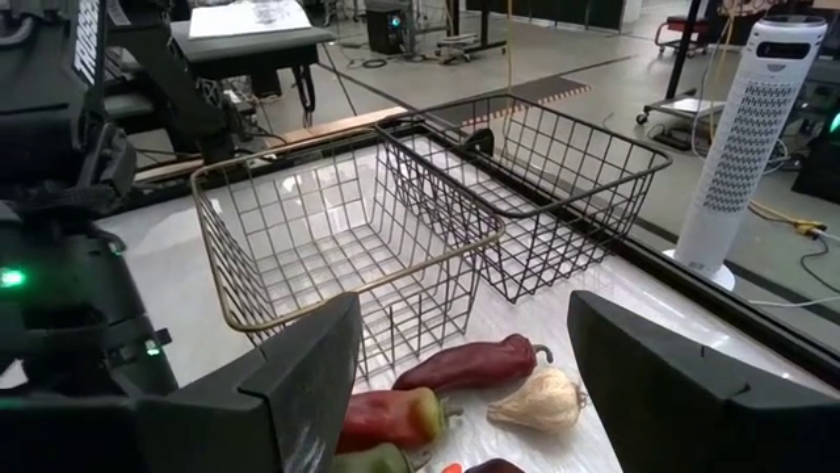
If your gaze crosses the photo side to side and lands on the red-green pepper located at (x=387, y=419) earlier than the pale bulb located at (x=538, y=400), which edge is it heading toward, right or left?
right
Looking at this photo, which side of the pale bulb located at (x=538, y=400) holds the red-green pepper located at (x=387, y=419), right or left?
left
